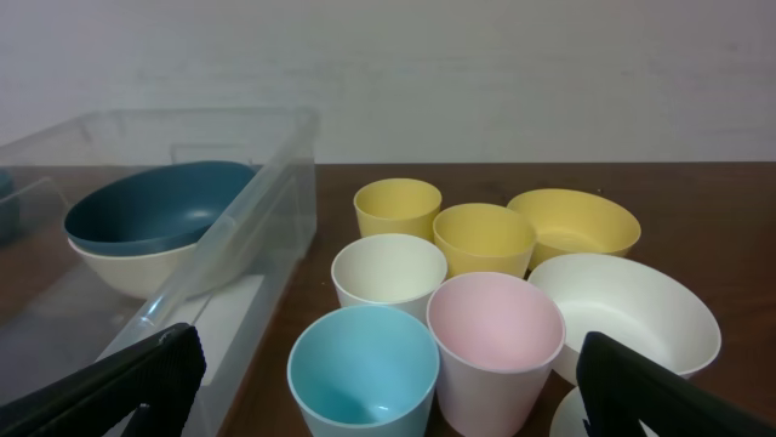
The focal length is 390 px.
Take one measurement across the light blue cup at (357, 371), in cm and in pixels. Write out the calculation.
Actual size: about 7.5 cm
Opposite edges: (287, 371), (438, 371)
Apparent size = 438 - 287 = 151 px
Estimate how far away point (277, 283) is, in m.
0.350
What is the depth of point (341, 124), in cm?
59.8
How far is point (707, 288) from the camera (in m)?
0.351
